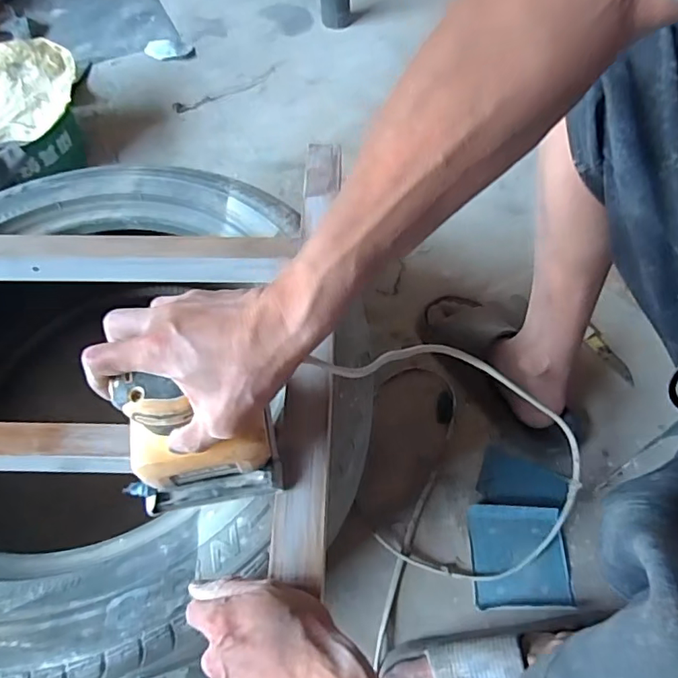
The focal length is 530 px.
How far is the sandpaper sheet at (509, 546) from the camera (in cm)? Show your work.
Edge pixels: (470, 556), (568, 556)
Actual span: about 11.7 cm
Span in pixels = 568 - 470 = 98 px
Distance from the camera = focal length * actual span / span in pixels = 530 * 11.7 / 98 = 63.3 cm
